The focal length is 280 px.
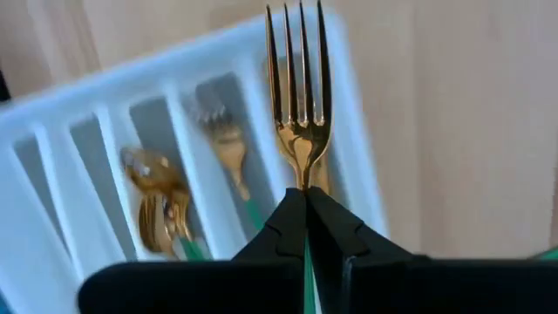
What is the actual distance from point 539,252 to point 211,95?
28.3 cm

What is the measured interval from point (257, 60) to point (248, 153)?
2.79 inches

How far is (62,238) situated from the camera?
0.895ft

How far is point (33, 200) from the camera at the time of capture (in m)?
0.259

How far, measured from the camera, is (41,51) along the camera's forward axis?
0.769 ft

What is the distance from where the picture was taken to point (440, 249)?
232mm

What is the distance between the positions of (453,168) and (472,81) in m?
0.064

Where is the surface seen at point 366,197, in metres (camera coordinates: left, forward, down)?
(-0.059, 0.189, 0.027)

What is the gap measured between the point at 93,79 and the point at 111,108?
43mm

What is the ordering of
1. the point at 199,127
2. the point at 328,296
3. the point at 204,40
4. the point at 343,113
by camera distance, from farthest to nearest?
the point at 199,127 → the point at 343,113 → the point at 204,40 → the point at 328,296

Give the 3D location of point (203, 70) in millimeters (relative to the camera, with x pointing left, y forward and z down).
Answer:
(53, 201, -62)

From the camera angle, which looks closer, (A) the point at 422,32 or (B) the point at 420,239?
(A) the point at 422,32

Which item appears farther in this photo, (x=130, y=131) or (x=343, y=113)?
(x=130, y=131)

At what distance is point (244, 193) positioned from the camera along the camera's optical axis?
23.6 cm

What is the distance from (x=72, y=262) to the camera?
0.276 metres

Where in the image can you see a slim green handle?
[309,281]

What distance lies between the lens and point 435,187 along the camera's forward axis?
219 millimetres

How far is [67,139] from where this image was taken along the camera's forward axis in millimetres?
241
